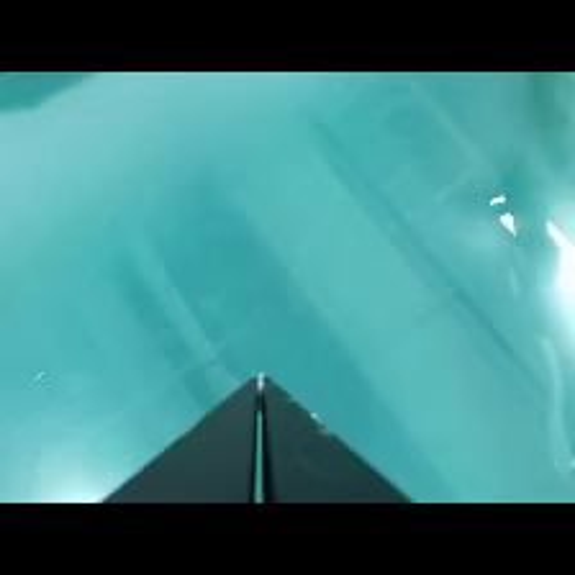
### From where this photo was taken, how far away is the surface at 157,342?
The camera is 0.499 meters from the surface at 157,342.

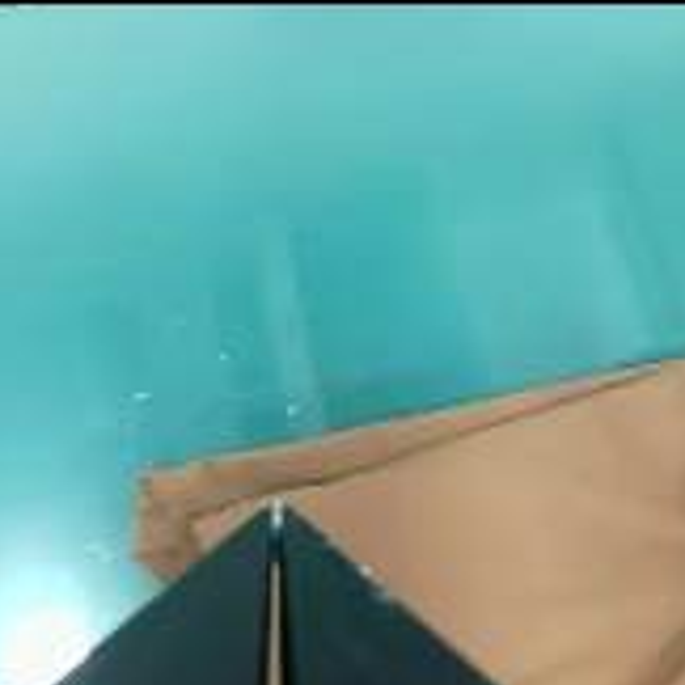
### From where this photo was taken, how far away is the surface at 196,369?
The camera is 0.520 meters from the surface at 196,369.

